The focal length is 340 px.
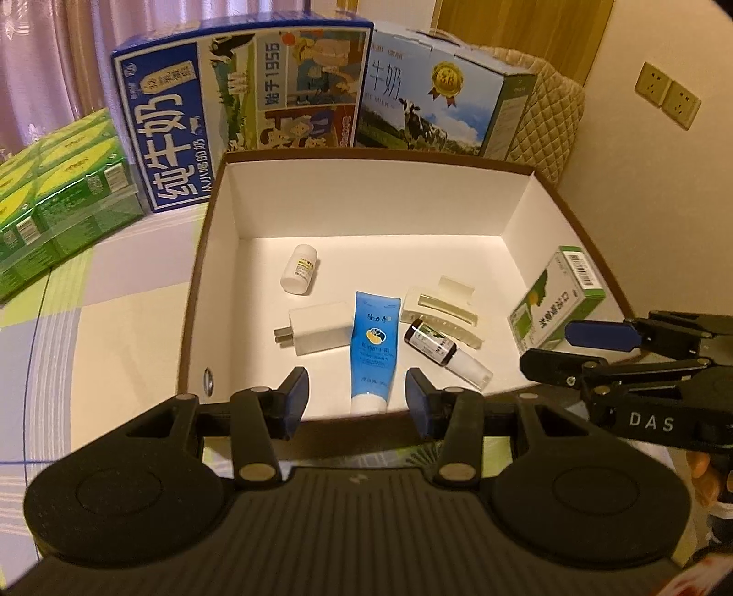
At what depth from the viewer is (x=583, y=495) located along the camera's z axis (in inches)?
1.78

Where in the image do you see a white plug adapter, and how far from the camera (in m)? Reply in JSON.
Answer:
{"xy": [318, 334], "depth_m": 0.279}

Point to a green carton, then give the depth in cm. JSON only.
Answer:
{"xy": [556, 304], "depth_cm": 26.6}

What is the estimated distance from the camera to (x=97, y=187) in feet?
0.974

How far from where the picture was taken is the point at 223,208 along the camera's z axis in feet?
0.926

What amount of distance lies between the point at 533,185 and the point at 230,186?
13.12 inches

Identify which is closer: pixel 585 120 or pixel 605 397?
pixel 605 397

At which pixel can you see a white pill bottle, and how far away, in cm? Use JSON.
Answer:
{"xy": [300, 273], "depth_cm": 32.4}

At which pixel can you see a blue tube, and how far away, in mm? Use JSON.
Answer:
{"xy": [372, 350], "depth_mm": 300}

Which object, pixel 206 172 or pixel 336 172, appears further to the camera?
pixel 206 172

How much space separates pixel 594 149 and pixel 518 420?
92.1 centimetres

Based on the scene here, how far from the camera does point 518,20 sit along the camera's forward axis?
448mm

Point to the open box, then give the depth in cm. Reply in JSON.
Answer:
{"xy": [366, 201], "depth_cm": 35.6}

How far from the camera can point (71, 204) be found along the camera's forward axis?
0.917ft

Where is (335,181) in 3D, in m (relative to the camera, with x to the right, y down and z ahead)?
(-0.023, -0.110, 0.329)

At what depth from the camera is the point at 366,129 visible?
508mm

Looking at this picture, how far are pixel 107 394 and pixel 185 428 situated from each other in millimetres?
264

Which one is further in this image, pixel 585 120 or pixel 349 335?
pixel 585 120

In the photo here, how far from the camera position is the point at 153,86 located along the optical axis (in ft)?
0.841

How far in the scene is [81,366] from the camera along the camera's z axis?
25.3cm

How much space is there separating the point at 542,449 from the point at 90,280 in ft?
1.432

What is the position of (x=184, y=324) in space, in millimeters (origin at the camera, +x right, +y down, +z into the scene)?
(-100, 18, 178)

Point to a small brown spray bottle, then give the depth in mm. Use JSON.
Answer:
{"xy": [446, 355], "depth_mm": 292}
